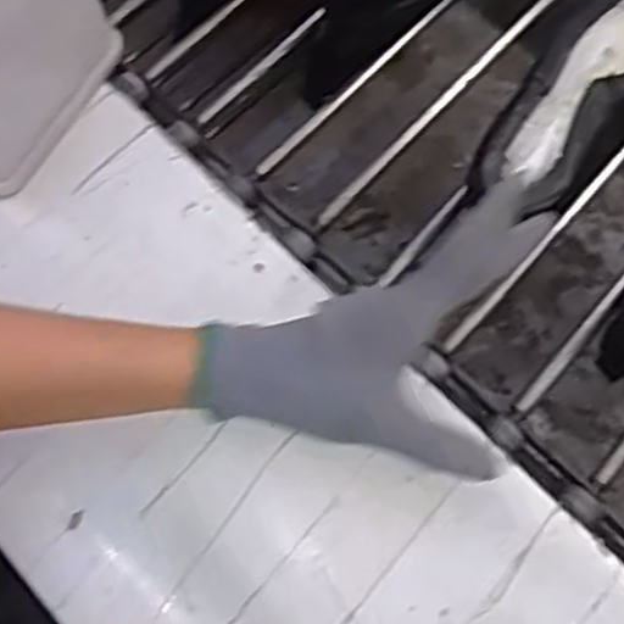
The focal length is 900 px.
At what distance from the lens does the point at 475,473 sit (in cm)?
40.2

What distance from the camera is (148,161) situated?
1.903 ft

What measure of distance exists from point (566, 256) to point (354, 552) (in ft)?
1.226

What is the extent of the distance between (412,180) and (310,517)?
15.36 inches

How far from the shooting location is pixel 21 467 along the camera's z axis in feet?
1.706

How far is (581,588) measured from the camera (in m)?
0.498

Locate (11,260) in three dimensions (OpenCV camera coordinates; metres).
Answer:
(-0.191, -0.033, 0.566)

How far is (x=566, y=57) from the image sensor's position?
583mm

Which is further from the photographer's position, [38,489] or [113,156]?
[113,156]

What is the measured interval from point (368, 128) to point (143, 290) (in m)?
0.362

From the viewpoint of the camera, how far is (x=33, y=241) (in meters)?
0.568

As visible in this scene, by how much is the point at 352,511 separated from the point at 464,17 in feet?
1.743

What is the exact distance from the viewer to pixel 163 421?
52.5 cm

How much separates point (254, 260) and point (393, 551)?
18.3 cm

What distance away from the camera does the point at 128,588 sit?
1.644ft

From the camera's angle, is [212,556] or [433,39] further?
[433,39]

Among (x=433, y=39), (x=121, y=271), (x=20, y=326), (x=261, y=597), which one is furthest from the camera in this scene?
(x=433, y=39)

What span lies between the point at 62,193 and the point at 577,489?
0.360 m

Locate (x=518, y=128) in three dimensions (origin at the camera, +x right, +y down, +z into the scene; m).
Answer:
(0.130, -0.116, 0.564)

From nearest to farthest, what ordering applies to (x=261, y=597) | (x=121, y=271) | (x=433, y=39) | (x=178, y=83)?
(x=261, y=597)
(x=121, y=271)
(x=178, y=83)
(x=433, y=39)

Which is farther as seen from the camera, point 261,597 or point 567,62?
point 567,62

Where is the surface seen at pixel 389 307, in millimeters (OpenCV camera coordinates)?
(35, -3, 416)

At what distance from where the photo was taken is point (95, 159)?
1.902ft
